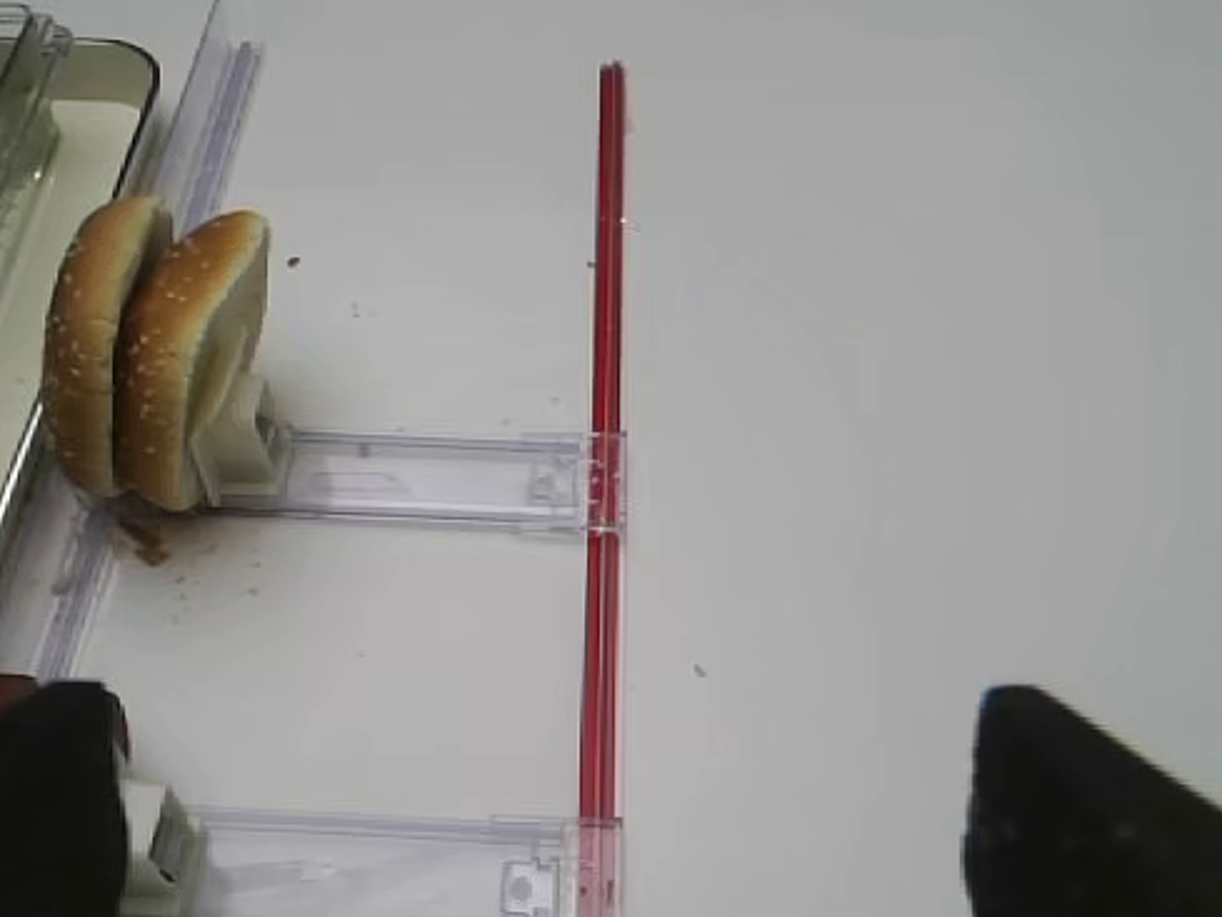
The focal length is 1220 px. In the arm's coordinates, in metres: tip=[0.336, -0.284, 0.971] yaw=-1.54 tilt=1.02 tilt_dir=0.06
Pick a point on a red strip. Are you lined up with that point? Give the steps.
Red strip: pixel (608, 505)
Spot straight below the gripper: below the image
Gap right in the image ≈ 0.014 m
Gap up in the image ≈ 0.179 m
Image right, in the arm's axes = (cos(yaw), sin(yaw)) = (cos(-1.54), sin(-1.54)) = (0.031, -1.000)
Image up, in the arm's axes = (-sin(yaw), cos(yaw)) = (1.000, 0.031)
Move = gap right × image right + gap up × image up = 0.014 × (0.031, -1.000) + 0.179 × (1.000, 0.031) = (0.179, -0.008) m
Target = tip + move = (0.336, -0.284) + (0.179, -0.008) = (0.515, -0.292) m
Distance to move = √(0.179² + (-0.008)²) = 0.179 m
Lined up (within 0.02 m)? 0.179 ≥ 0.02, so no
